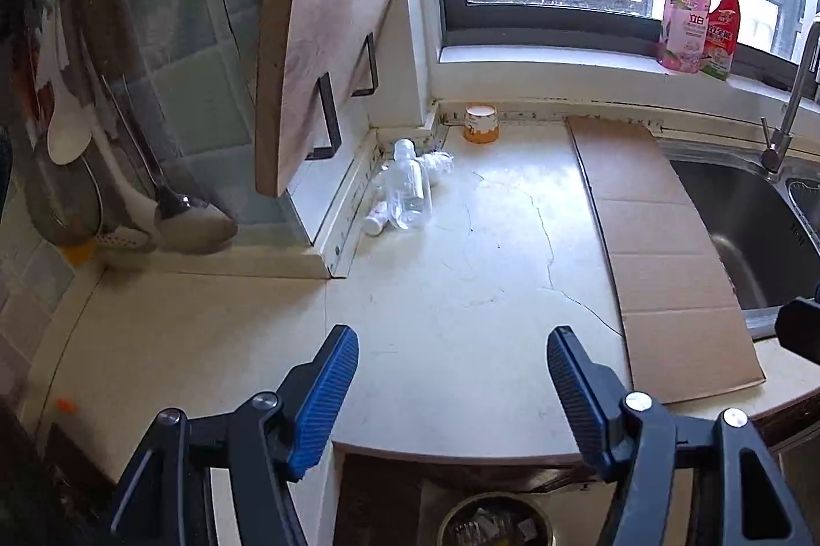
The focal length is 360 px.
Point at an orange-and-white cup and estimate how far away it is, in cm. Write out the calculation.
Position in the image: (481, 123)
Edges: (463, 124), (499, 124)
Apparent size = 499 - 463 = 36 px
True size ~ 5.8 cm
Distance = focal length * true size / apparent size = 360 * 5.8 / 36 = 58.0 cm
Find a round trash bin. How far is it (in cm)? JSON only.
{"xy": [495, 535], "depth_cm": 66.8}
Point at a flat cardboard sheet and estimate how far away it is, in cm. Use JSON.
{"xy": [660, 247], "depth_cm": 38.7}
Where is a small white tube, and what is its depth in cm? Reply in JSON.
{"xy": [375, 222], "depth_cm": 42.4}
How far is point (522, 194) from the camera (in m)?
0.478
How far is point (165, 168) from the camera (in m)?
0.297
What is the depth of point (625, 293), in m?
0.345
